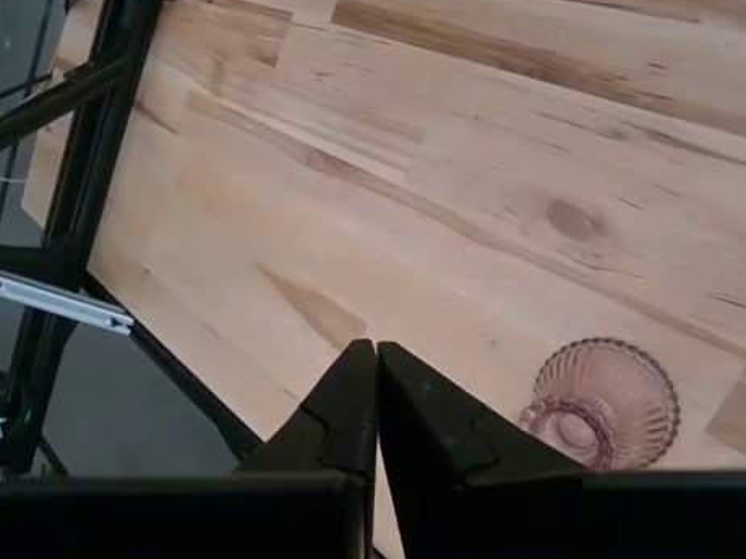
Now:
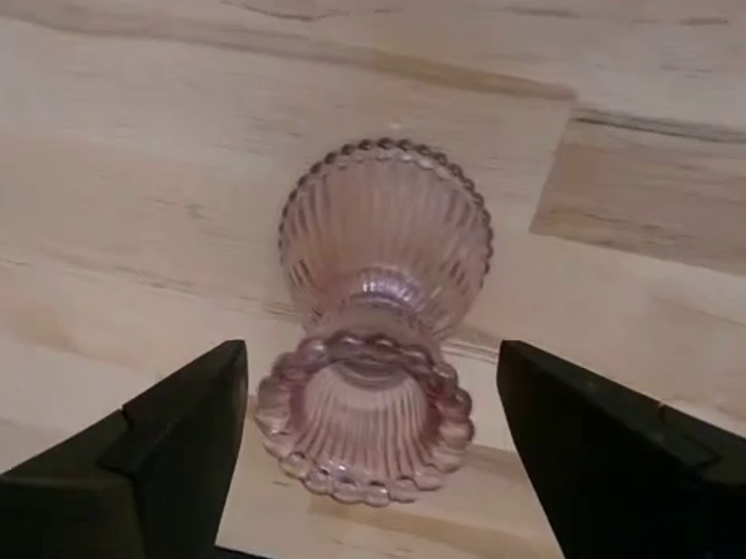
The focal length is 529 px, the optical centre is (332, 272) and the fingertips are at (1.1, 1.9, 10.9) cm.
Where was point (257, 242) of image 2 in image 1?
[523, 374]
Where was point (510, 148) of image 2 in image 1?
[701, 373]
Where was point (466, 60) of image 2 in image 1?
[683, 315]
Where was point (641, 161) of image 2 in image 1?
out of view
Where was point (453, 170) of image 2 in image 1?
[660, 372]
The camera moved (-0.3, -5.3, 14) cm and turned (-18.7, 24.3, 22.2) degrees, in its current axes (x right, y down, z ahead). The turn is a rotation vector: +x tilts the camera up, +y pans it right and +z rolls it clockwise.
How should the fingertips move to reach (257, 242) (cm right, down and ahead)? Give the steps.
Same point in image 1: (523, 374)
Lens distortion: small
With the camera's turn undone = (523, 374) rotated by (18.7, -24.3, -22.2) degrees = (285, 167)
Shift in y = 167 - 242 = -75 px
Pixels from centre = 167 - 272 = -105 px
Depth = (focal length * move down - pixels from centre * move ahead) / shift = (529 * (-5.3) - (-105) * 14) / (-75) = (-2803.7 - (-1470)) / (-75) = -1333.7 / (-75) = 17.8 cm
Right of the camera = (x - centre x) * depth / focal length = (257 - 332) * 17.8 / 529 = -2.5 cm
Down from the camera = (y - centre y) * depth / focal length = (242 - 272) * 17.8 / 529 = -1.0 cm
From the fingertips = (right, down, depth) - fingertips = (-2.5, -1.0, 17.8) - (1.1, 1.9, 10.9) = (-3.6, -2.9, 6.9) cm
Between the fingers? no
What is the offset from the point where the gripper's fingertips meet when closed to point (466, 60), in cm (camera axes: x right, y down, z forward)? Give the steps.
Same point in image 1: (683, 315)
Lens distortion: too large to triangulate
Depth: about 14.9 cm
Right of the camera = (x - centre x) * depth / focal length = (466 - 332) * 14.9 / 529 = 3.8 cm
Down from the camera = (y - centre y) * depth / focal length = (60 - 272) * 14.9 / 529 = -6.0 cm
From the fingertips = (right, down, depth) - fingertips = (3.8, -6.0, 14.9) - (1.1, 1.9, 10.9) = (2.7, -7.9, 4.0) cm
Between the fingers? no
